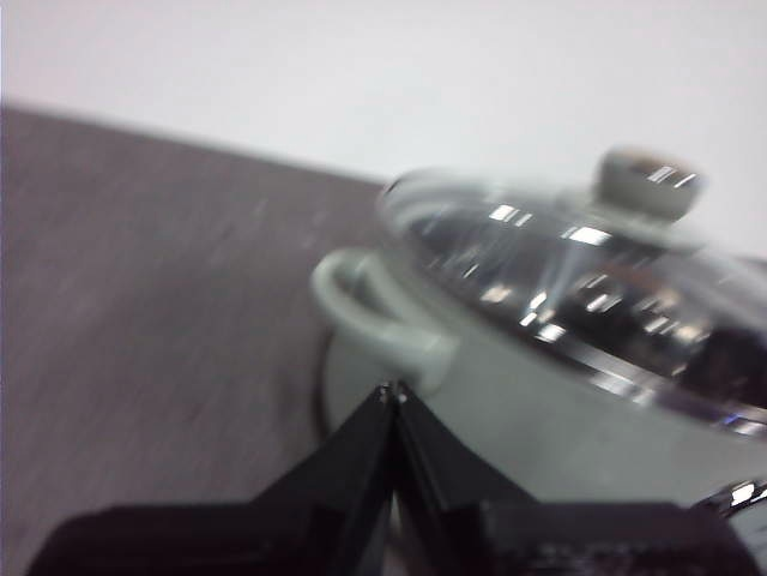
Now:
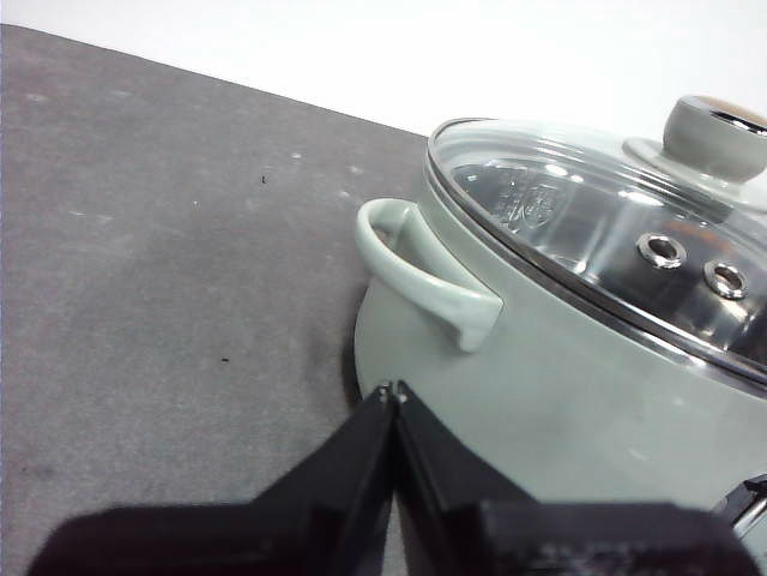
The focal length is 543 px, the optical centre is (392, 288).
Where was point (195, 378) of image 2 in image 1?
[162, 439]
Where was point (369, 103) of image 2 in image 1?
[329, 154]
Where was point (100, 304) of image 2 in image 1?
[62, 370]
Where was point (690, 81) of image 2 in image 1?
[631, 119]
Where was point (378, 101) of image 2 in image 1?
[337, 151]
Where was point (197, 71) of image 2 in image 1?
[157, 131]
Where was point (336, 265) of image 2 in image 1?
[301, 315]
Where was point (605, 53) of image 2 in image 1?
[549, 98]
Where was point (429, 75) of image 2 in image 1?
[385, 125]
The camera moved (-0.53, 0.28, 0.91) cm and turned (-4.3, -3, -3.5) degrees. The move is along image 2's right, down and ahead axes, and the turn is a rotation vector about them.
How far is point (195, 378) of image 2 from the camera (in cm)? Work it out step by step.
Match in image 1: (162, 439)
Lens distortion: small
Corrected for the turn = (162, 439) rotated by (4.3, 3, 3.5) degrees = (191, 380)
Disparity in x = 191 - 195 = -4 px, too small to triangulate
Depth by eye ≈ 27.3 cm
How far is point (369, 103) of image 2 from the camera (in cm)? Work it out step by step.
Match in image 1: (329, 154)
Lens distortion: small
Corrected for the turn = (329, 154) rotated by (4.3, 3, 3.5) degrees = (366, 108)
Disparity in y = 108 - 103 = 5 px, too small to triangulate
Depth by eye ≈ 74.8 cm
